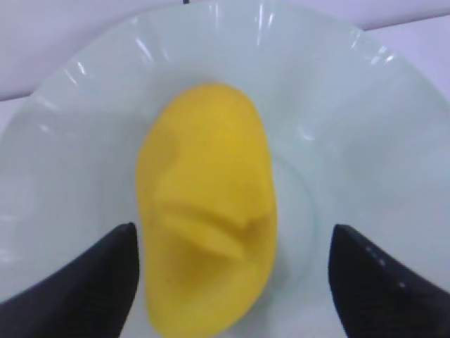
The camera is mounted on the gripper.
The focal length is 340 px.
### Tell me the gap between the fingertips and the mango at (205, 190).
Distance is 29 millimeters.

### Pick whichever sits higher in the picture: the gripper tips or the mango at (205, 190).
The mango at (205, 190) is higher in the picture.

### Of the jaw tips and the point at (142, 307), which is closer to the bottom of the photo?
The point at (142, 307) is closer to the bottom edge than the jaw tips.

